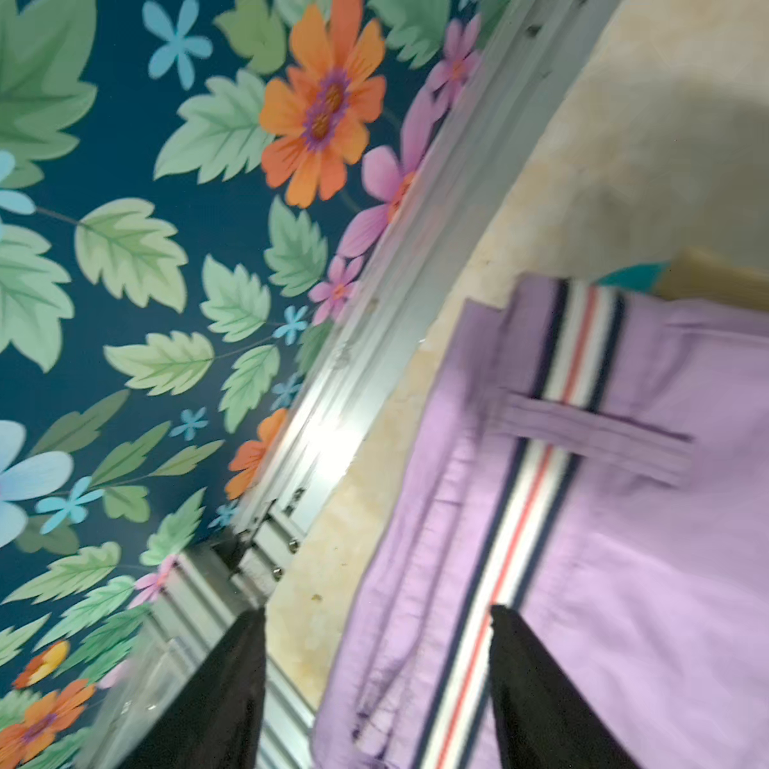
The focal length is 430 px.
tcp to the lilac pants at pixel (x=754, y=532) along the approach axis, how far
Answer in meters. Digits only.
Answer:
0.033
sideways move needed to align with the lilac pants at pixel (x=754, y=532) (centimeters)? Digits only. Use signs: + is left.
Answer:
-10.9
